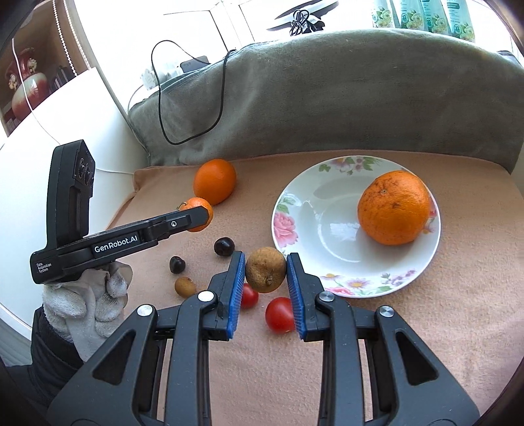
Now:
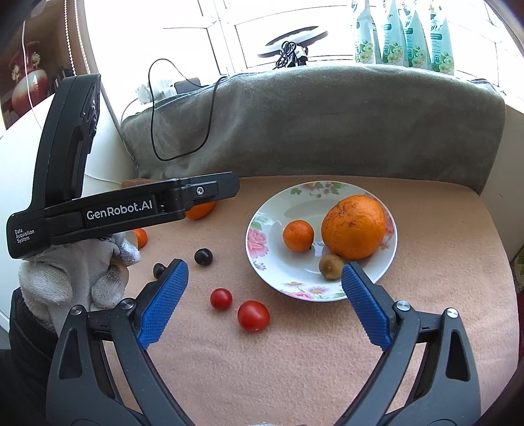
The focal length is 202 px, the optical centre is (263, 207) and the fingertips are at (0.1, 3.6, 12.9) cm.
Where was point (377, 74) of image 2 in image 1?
[404, 38]
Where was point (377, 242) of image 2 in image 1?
[422, 225]
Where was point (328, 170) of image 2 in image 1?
[357, 144]
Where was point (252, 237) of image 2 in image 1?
[278, 222]
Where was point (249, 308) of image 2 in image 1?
[278, 306]
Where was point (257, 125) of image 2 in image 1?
[276, 97]
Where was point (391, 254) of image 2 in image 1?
[435, 239]
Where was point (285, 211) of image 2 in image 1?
[314, 190]
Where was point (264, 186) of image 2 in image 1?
[288, 164]
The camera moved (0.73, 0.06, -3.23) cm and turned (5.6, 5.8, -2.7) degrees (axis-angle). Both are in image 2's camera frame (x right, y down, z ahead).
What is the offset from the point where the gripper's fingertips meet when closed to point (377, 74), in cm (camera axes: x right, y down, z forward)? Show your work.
In image 1: (404, 38)
Lens distortion: too large to triangulate
Depth by eye ≈ 18.6 cm
Right of the camera ≈ 14.6 cm
Down from the camera ≈ -16.9 cm
From the fingertips = (right, down, depth) - fingertips = (14.6, -16.9, 18.6) - (0.1, 3.6, 12.9) = (14.5, -20.5, 5.7) cm
Would closing now pinch that exact spot? no
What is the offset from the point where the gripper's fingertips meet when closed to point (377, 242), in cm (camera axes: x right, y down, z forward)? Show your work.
In image 1: (422, 225)
Lens distortion: too large to triangulate
Depth by eye ≈ 17.5 cm
Right of the camera ≈ 11.3 cm
Down from the camera ≈ 3.5 cm
From the fingertips = (right, down, depth) - fingertips = (11.3, 3.5, 17.5) - (0.1, 3.6, 12.9) = (11.2, -0.1, 4.6) cm
Would closing now pinch that exact spot? no
